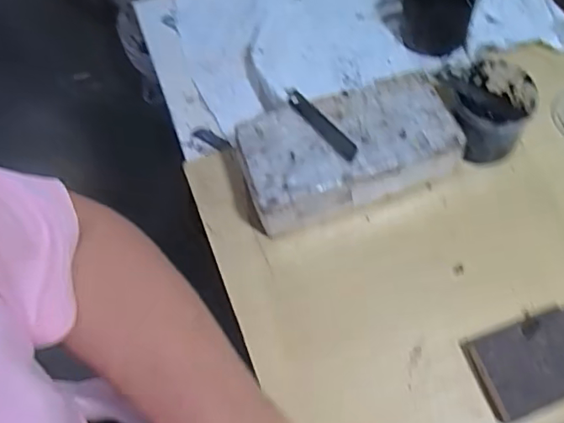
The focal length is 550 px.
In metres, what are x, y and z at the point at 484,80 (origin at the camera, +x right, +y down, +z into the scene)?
(0.212, -0.137, 0.546)

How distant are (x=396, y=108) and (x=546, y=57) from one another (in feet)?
0.78

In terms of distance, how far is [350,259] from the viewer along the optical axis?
0.53 metres

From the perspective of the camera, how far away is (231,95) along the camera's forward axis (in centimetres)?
64.7

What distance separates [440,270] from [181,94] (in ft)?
1.19

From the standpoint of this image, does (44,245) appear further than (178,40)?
No

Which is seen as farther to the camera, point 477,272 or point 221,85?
point 221,85

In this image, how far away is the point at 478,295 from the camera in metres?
0.49

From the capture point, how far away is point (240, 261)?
536mm

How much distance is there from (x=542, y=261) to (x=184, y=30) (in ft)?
1.68

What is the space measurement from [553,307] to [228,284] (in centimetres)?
29.9

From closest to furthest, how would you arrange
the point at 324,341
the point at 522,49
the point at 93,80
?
the point at 324,341
the point at 522,49
the point at 93,80

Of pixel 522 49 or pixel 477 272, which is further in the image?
pixel 522 49

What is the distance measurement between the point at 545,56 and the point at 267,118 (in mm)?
351

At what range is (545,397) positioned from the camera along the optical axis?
43.1 cm

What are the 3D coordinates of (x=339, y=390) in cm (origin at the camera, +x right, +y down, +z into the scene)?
(5.1, 15.2, 46.6)

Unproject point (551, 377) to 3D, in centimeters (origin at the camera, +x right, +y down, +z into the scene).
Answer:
(22.4, 13.7, 43.0)

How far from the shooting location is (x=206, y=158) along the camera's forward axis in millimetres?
603

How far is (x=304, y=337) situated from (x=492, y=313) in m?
0.17

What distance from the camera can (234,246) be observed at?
1.773 ft

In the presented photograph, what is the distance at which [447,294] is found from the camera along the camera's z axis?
0.49 m

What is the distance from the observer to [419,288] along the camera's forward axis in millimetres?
503

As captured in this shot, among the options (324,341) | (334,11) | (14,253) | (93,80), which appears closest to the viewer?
(14,253)
